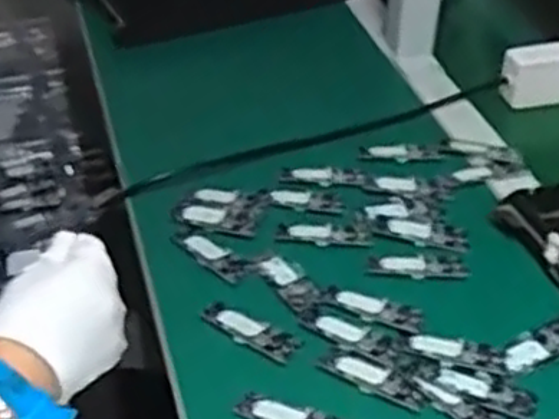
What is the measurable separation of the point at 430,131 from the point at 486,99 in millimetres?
94

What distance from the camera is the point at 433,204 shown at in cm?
76.9

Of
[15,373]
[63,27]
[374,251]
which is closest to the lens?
[15,373]

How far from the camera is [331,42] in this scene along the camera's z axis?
1.101 m

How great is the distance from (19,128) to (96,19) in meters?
0.249

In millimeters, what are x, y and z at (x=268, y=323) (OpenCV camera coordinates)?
(-9, 81, 647)

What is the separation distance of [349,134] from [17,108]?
61.3cm

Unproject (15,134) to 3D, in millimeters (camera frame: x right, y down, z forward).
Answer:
(-354, -101, 1203)

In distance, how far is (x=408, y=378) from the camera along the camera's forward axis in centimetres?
60.9

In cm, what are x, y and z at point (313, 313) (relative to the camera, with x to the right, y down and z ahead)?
(2.4, 7.5, 65.8)

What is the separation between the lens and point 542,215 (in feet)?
2.408

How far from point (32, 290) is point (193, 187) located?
0.236 m

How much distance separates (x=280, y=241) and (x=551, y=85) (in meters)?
0.364

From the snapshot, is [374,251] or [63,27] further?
[63,27]

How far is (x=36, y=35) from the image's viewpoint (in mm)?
1429

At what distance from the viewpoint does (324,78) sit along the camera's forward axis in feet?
3.687

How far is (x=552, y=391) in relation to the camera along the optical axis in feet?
1.990

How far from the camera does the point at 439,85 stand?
96.6cm

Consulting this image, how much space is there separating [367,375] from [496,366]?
88 millimetres

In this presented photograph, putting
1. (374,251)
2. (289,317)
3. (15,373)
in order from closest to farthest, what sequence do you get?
(15,373) → (289,317) → (374,251)

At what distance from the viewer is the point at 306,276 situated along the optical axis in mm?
690

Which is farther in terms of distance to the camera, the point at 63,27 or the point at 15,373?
the point at 63,27
